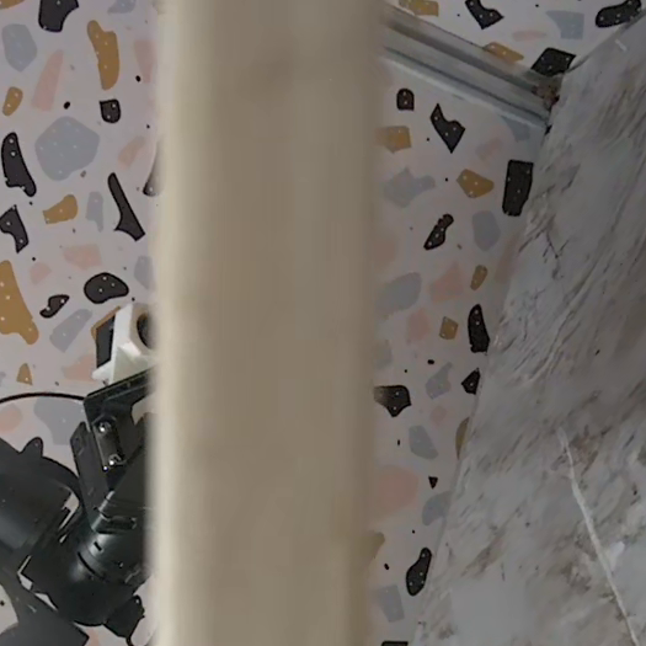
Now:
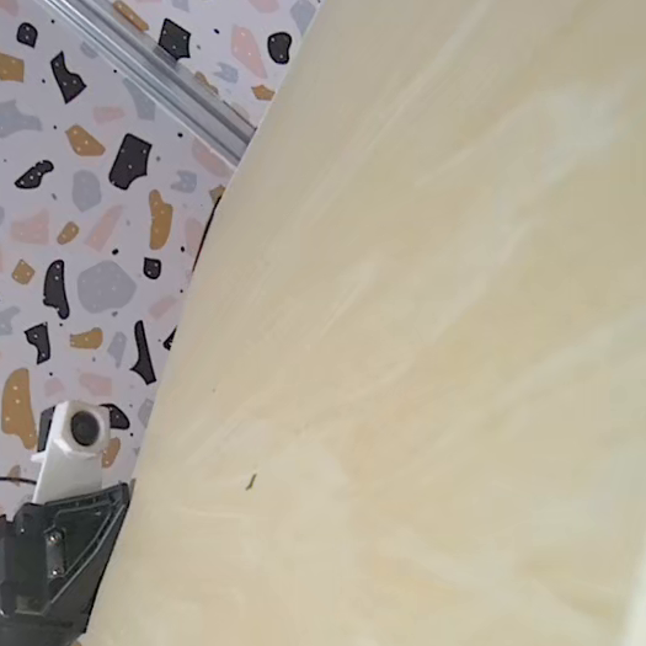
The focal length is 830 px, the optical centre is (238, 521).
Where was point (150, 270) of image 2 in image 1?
[109, 113]
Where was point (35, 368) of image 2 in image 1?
[16, 258]
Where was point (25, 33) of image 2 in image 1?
out of view
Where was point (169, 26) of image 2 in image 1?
out of view
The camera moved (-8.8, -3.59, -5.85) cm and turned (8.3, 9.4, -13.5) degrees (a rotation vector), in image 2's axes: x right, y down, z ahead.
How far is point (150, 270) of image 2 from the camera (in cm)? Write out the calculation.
Same point in image 1: (109, 113)
Lens distortion: small, but non-square pixels can throw off triangulation
Depth by eye ≈ 88.7 cm
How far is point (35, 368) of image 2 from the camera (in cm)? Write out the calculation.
Same point in image 1: (16, 258)
Lens distortion: small, but non-square pixels can throw off triangulation
Depth by eye ≈ 85.0 cm
